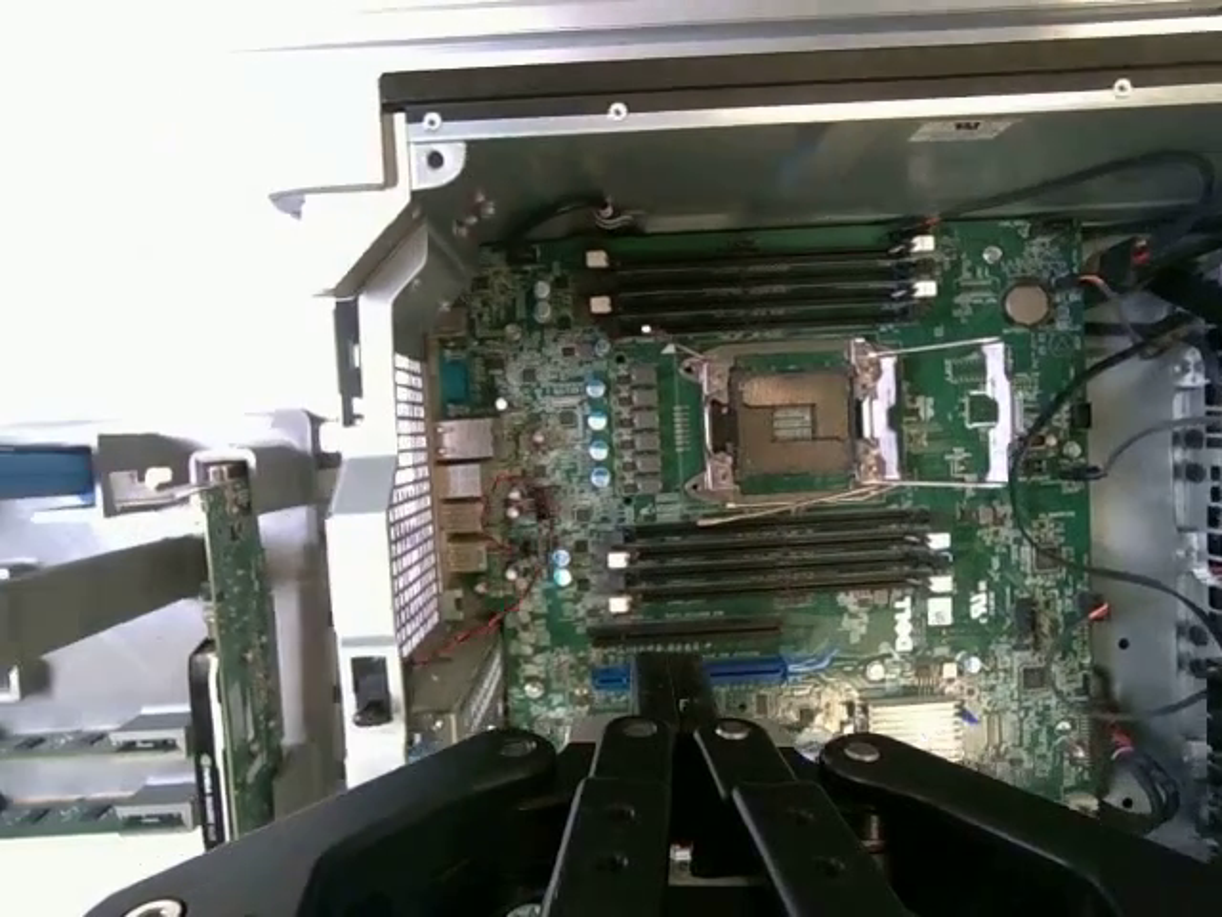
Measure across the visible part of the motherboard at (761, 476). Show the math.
Actual span ≈ 23.2 cm
Endpoints: (753, 231), (770, 718)
Span in pixels = √((770 − 753)² + (718 − 231)²) = 487 px
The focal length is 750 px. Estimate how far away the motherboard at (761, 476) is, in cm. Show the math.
Distance from the camera = focal length × actual span / span in pixels = 750 × 23.2 / 487 = 35.7 cm
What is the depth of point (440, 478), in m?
0.327
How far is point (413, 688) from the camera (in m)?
0.261
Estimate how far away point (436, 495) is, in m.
0.324
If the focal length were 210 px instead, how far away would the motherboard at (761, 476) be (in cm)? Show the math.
Distance from the camera = focal length × actual span / span in pixels = 210 × 23.2 / 487 = 10.0 cm
